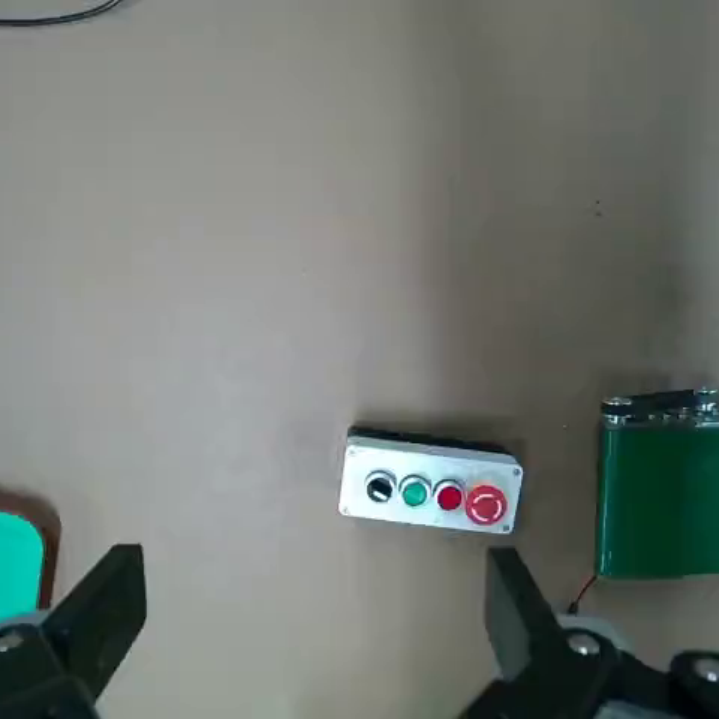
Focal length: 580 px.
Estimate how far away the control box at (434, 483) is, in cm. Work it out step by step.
Physical span: about 17.0 cm
Edges: (343, 471), (519, 495)
Apparent span = sqrt((519 - 343)^2 + (495 - 471)^2) = 178 px
Depth = focal length * physical span / apparent span = 580 * 17.0 / 178 = 55.4 cm
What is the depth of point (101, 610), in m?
0.117
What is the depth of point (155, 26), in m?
0.551
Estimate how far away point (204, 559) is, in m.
0.644
